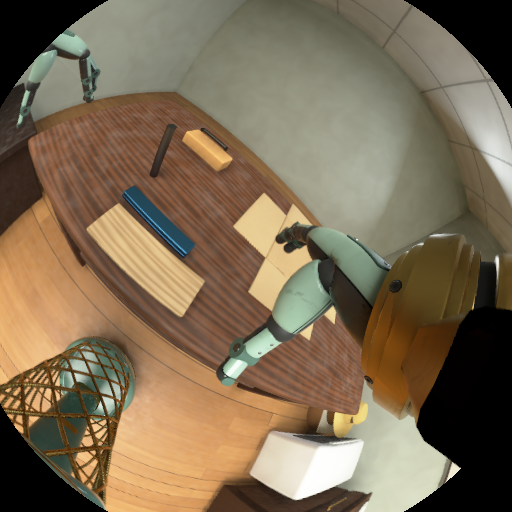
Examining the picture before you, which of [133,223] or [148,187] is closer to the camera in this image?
[133,223]

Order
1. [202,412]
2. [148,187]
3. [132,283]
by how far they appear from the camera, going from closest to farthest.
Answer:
1. [132,283]
2. [148,187]
3. [202,412]

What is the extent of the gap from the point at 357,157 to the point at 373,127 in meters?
0.530

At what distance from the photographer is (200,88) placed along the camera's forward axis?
1.919 metres

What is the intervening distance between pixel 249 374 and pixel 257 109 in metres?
2.927

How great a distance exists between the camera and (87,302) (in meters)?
0.634

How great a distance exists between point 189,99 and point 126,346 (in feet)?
11.580

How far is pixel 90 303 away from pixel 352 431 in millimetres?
2681

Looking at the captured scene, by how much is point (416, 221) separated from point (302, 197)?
2.046 meters

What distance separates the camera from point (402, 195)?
196.0 centimetres

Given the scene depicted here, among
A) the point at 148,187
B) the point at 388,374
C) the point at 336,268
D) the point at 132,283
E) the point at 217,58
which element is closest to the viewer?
the point at 388,374

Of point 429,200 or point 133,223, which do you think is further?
point 429,200

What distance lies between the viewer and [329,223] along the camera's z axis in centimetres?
282.1

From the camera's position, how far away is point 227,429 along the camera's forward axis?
765 mm

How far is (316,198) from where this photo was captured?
8.643ft

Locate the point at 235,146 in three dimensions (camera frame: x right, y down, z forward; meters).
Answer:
(-0.298, -1.590, 2.242)

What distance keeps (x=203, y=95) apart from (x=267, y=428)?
423.0 cm

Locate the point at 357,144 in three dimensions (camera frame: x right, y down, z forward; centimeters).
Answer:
(139.7, -153.5, 183.8)

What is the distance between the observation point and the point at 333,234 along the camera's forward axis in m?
0.090

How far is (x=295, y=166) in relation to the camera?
242.4cm

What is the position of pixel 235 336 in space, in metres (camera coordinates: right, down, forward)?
(-0.038, 0.149, 0.305)

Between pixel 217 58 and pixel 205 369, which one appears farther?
pixel 217 58

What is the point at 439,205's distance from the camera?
168.3 cm
